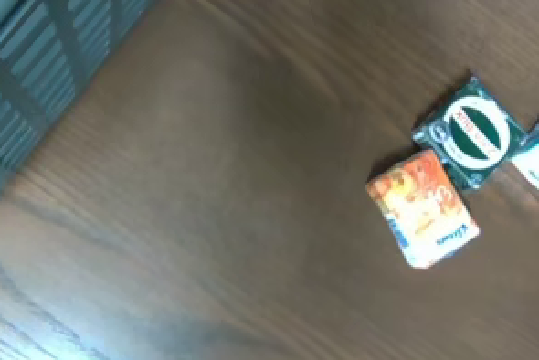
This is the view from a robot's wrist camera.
Question: Is the measured width of the package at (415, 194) above 12 cm?
Answer: No

Question: Camera stays still; the package moves. Right or left to be horizontally centred?
Answer: Left

